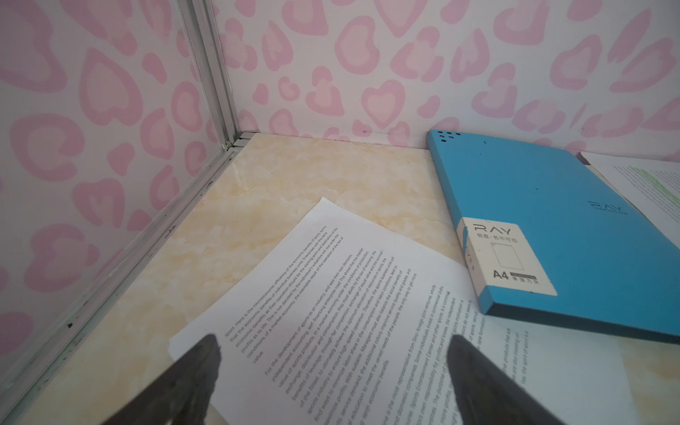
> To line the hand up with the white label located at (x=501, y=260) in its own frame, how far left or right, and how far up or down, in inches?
Right 6.4in and down 2.0in.
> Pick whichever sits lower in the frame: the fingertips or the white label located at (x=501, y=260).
The fingertips.
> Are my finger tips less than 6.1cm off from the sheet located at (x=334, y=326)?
No.
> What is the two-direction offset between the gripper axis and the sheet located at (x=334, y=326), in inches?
Right 0.2in and down 3.2in.
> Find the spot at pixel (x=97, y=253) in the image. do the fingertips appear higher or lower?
Lower.
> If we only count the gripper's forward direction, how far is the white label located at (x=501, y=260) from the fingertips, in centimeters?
About 11.7cm.
